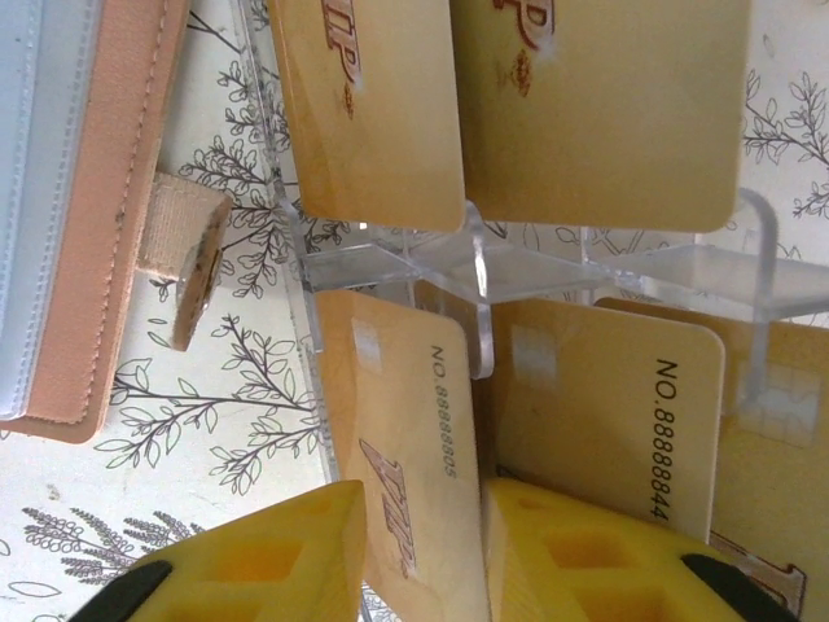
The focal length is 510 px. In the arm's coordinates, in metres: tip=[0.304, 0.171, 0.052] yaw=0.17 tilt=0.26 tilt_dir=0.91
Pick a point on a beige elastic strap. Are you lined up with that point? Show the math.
Beige elastic strap: pixel (188, 213)
Where the gripper would land: (424, 501)
Gap right in the picture: about -0.043 m
Gap up in the picture: about 0.052 m
Picture right, in the arm's axes = (cos(yaw), sin(yaw)) = (cos(0.17), sin(0.17)) = (0.986, 0.169)
Picture up, in the arm's axes = (-sin(yaw), cos(yaw)) = (-0.169, 0.986)
Move = gap right * picture right + gap up * picture up = -0.043 * (0.986, 0.169) + 0.052 * (-0.169, 0.986) = (-0.051, 0.044) m
Target = tip + move = (0.304, 0.171) + (-0.051, 0.044) = (0.253, 0.215) m
Distance to move = sqrt((-0.051)^2 + 0.044^2) = 0.067 m
Lined up (within 0.02 m)? 0.067 >= 0.02, so no
